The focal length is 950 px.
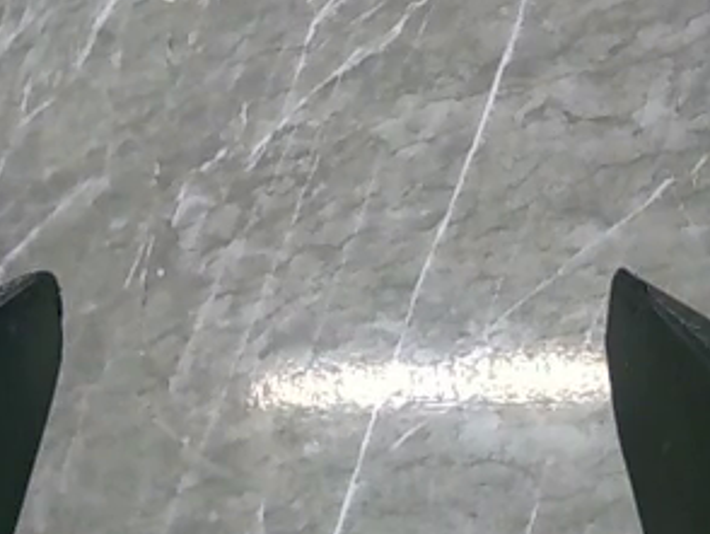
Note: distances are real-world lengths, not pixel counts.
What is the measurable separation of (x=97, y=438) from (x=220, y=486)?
7.9 cm

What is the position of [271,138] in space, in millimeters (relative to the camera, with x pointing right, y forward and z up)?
(-40, 456, 62)

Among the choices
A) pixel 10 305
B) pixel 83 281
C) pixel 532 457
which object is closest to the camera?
pixel 10 305

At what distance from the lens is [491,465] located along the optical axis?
36.6 cm

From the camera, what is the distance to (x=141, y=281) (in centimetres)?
47.7

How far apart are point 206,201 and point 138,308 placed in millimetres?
63

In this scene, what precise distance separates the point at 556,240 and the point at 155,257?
206mm

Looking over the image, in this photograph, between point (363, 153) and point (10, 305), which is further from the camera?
point (363, 153)

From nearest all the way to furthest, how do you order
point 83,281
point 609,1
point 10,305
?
point 10,305
point 609,1
point 83,281

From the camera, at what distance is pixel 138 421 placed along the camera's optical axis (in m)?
0.457

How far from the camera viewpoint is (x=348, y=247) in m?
0.420

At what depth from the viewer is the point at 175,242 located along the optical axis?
1.547ft

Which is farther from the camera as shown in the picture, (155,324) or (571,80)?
(155,324)

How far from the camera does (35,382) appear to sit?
0.142m

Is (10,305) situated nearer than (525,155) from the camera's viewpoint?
Yes

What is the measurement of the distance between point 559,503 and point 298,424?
0.117m

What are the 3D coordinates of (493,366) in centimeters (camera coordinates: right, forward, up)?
(5.4, 37.5, -3.8)

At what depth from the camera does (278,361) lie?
0.425m

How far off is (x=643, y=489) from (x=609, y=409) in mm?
224

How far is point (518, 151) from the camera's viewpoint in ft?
1.278

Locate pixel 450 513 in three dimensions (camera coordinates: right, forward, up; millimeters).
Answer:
(36, 370, -93)

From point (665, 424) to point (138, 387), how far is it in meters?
0.371

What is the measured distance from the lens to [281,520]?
0.406 m
